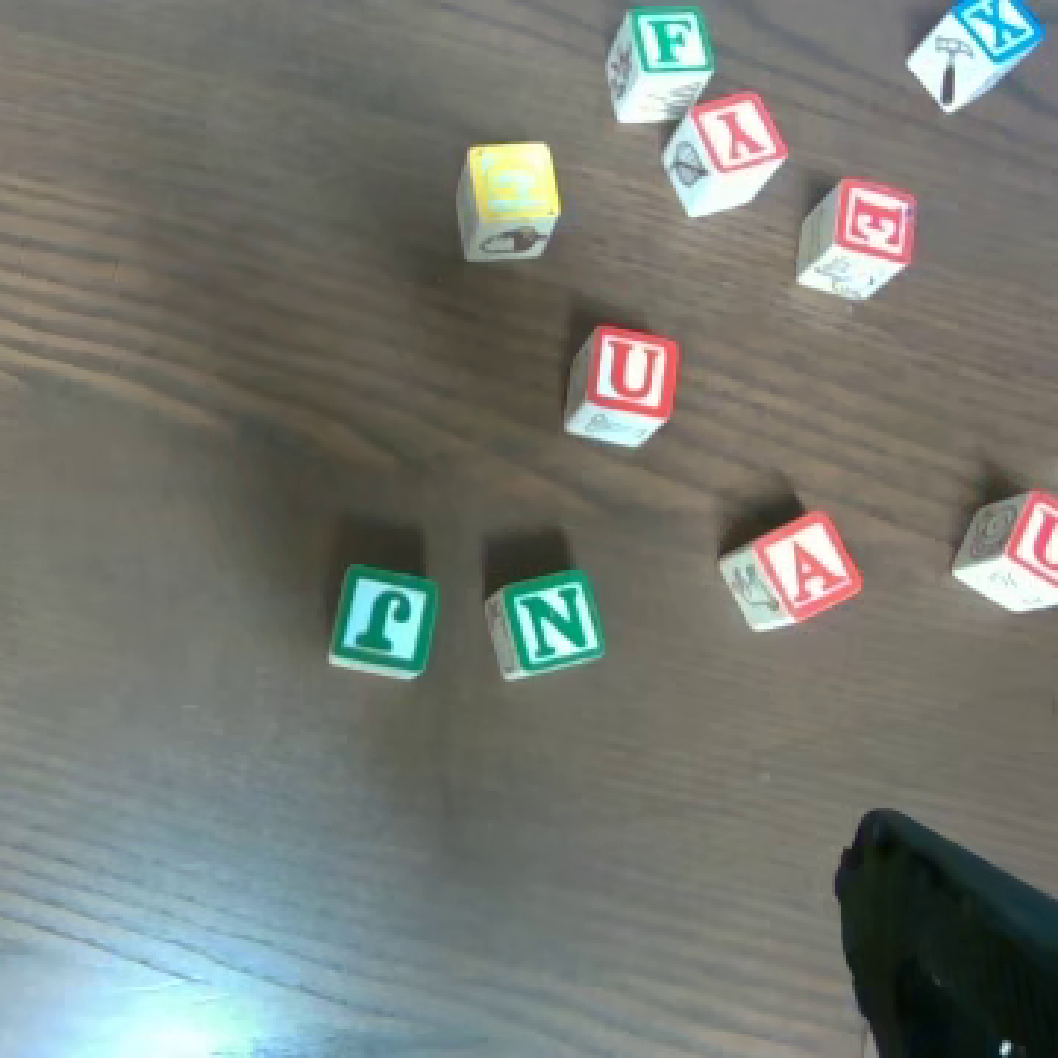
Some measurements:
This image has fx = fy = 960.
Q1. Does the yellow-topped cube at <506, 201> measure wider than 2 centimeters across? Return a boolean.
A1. true

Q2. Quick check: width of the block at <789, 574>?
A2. 4.0 centimeters

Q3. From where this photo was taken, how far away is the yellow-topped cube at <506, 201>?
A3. 34.6 centimeters

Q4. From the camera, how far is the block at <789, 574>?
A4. 32.0 centimeters

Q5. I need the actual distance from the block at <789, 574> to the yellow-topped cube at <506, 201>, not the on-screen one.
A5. 16.5 centimeters

